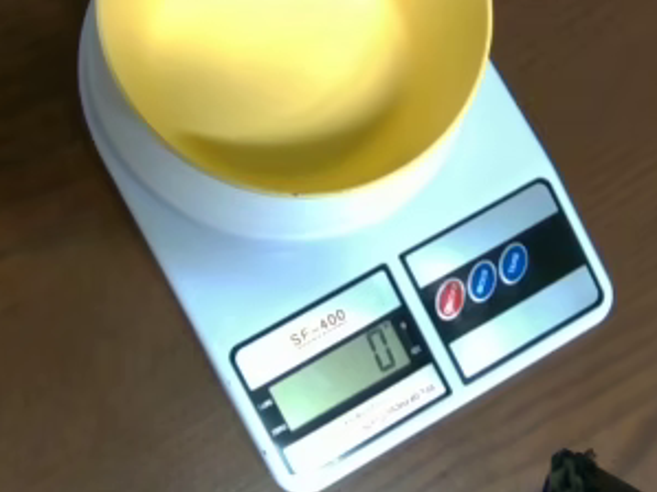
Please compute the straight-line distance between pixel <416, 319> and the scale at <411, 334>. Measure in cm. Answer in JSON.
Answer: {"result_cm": 0.6}
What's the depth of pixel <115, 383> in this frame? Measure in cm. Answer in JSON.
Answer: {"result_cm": 26.4}
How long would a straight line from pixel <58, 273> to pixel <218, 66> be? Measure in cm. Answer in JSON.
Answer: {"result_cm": 10.0}
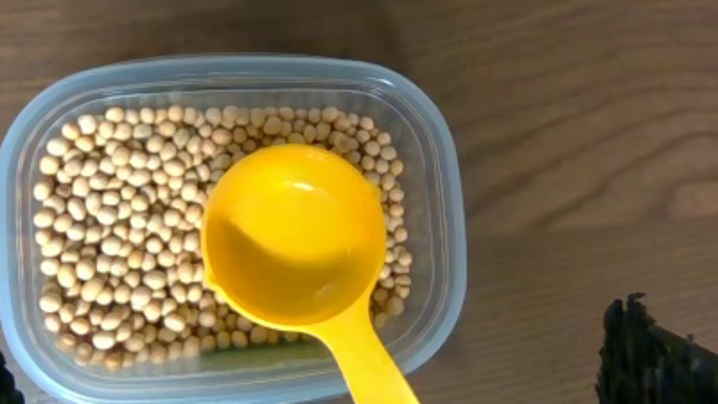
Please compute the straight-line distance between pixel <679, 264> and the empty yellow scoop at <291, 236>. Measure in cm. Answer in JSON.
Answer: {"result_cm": 23.0}
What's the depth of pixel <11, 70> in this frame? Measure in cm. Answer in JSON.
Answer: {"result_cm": 24.0}
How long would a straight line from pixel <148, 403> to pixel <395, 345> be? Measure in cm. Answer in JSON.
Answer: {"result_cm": 8.8}
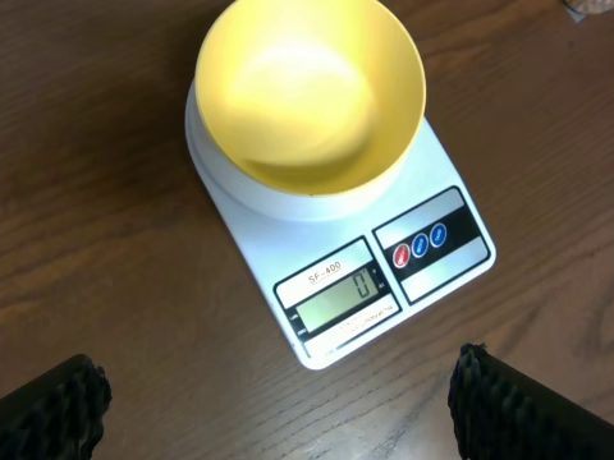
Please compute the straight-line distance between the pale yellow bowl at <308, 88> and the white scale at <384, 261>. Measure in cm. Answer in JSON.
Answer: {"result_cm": 11.8}
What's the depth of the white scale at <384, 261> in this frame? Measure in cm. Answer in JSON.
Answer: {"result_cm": 27.1}
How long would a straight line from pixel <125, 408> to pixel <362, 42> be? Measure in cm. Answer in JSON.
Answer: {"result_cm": 26.4}
